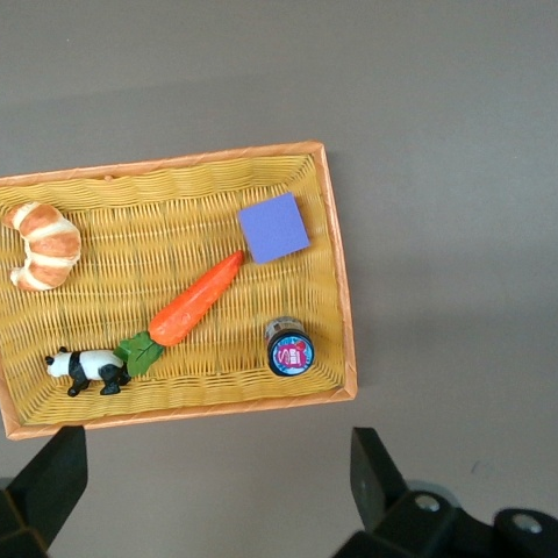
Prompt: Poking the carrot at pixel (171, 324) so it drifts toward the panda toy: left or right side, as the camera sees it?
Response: right

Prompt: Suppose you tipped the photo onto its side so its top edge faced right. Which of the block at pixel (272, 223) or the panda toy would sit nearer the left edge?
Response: the panda toy

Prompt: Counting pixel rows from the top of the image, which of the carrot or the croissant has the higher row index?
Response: the carrot

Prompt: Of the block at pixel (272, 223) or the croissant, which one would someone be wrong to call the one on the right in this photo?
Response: the croissant

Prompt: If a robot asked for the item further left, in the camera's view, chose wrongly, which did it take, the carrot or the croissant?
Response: the carrot

